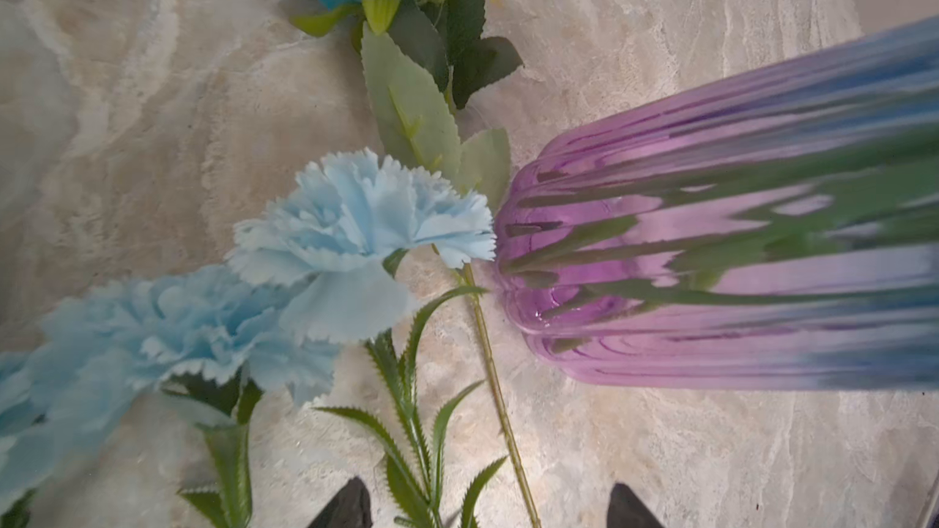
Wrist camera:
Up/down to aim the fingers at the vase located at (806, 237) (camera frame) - up
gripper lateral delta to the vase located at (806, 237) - 69 mm to the right
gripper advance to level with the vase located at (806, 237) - 20 mm
